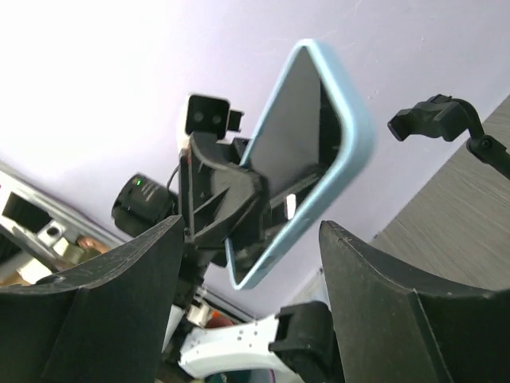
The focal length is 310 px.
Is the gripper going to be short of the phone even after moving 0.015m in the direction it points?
Yes
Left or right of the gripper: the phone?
Right, I think.
